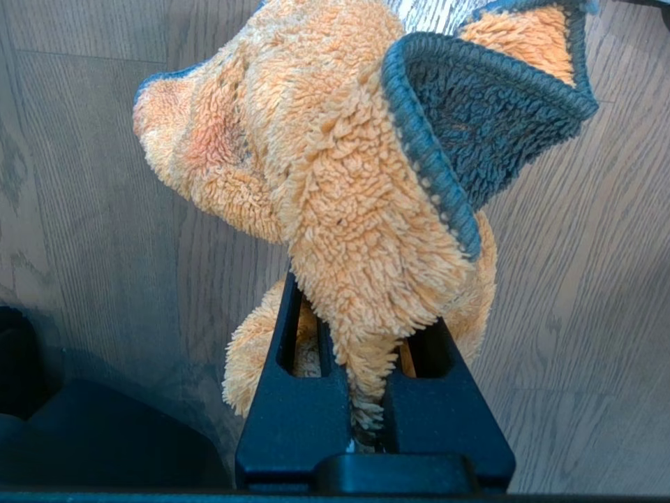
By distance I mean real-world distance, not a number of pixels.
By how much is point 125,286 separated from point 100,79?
0.646ft

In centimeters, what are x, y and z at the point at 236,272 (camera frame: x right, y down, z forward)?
(-9.9, 2.0, 43.9)

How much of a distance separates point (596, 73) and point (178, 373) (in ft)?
1.626

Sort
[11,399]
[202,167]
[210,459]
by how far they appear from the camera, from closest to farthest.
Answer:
[202,167] < [11,399] < [210,459]

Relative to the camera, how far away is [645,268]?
0.459 meters

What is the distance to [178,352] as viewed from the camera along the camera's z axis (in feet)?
1.563

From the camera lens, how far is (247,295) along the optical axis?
0.450 metres

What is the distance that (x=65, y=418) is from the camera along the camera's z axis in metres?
0.397

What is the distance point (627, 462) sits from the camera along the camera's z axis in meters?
0.569

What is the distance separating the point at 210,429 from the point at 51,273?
24.7 cm

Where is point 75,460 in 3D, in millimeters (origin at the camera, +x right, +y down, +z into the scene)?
(-217, 174, 358)

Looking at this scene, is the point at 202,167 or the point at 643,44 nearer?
the point at 202,167

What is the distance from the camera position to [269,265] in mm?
438

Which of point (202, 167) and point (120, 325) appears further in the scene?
point (120, 325)

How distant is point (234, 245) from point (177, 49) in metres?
0.176

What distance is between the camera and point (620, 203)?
43.0cm

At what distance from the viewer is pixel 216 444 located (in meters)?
0.529

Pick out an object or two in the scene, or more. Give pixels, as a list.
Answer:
- cloth (346, 175)
